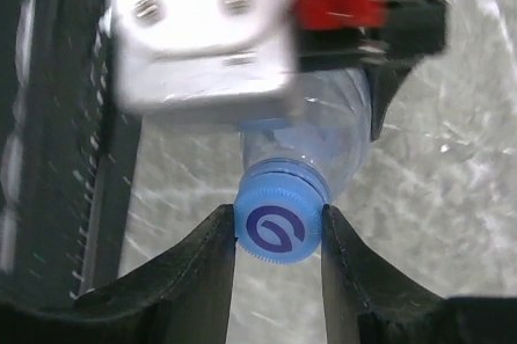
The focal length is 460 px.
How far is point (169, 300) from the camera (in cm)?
7.4
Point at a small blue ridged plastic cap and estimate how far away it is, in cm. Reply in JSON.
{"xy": [283, 195], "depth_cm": 13.9}
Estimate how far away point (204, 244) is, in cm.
10.6
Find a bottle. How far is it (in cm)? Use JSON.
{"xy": [299, 166], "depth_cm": 15.6}
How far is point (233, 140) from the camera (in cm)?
38.6
